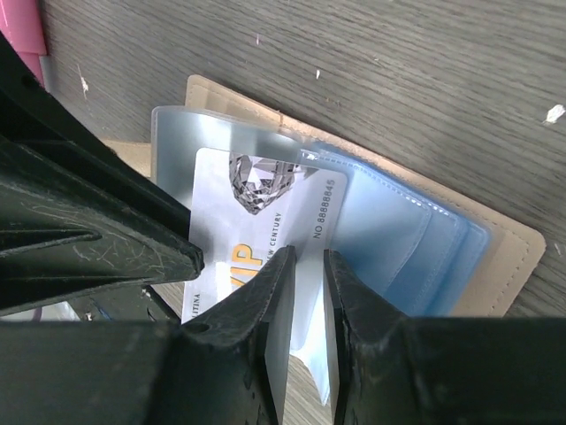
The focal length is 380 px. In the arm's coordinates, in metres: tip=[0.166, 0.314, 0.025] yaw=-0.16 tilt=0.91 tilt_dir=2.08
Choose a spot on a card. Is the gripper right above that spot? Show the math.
Card: at (247, 222)
Where the gripper would land: (306, 257)
Gap right in the picture: about -0.015 m
Gap up in the picture: about 0.015 m
Picture right, in the arm's axes = (cos(yaw), sin(yaw)) = (cos(-0.16), sin(-0.16)) = (0.987, -0.159)
Picture up, in the arm's axes = (-sin(yaw), cos(yaw)) = (0.159, 0.987)
Move = gap right * picture right + gap up * picture up = -0.015 * (0.987, -0.159) + 0.015 * (0.159, 0.987) = (-0.012, 0.017) m
Goal = tip + move = (0.166, 0.314) + (-0.012, 0.017) = (0.154, 0.331) m
Length of the move = sqrt((-0.012)^2 + 0.017^2) = 0.021 m
Lined up (within 0.02 m)? 0.021 >= 0.02, so no
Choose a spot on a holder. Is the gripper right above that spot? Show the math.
Holder: at (502, 266)
Where the gripper would land: (306, 257)
Gap right in the picture: about 0.068 m
Gap up in the picture: about 0.008 m (as if seen from straight overhead; perspective puts the point's pixel below the landing spot)
Picture right, in the arm's axes = (cos(yaw), sin(yaw)) = (cos(-0.16), sin(-0.16)) = (0.987, -0.159)
Picture up, in the arm's axes = (-sin(yaw), cos(yaw)) = (0.159, 0.987)
Move = gap right * picture right + gap up * picture up = 0.068 * (0.987, -0.159) + 0.008 * (0.159, 0.987) = (0.068, -0.003) m
Goal = tip + move = (0.166, 0.314) + (0.068, -0.003) = (0.234, 0.311) m
Length of the move = sqrt(0.068^2 + (-0.003)^2) = 0.068 m
Lined up (within 0.02 m)? 0.068 >= 0.02, so no
